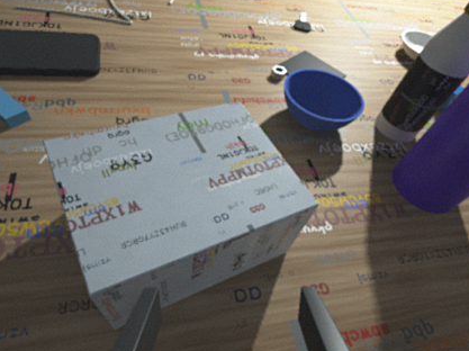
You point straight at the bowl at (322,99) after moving 11.0 centimeters right and 7.1 centimeters up.
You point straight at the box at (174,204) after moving 3.1 centimeters left and 1.6 centimeters up.
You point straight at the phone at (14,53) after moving 22.4 centimeters left and 11.5 centimeters up.
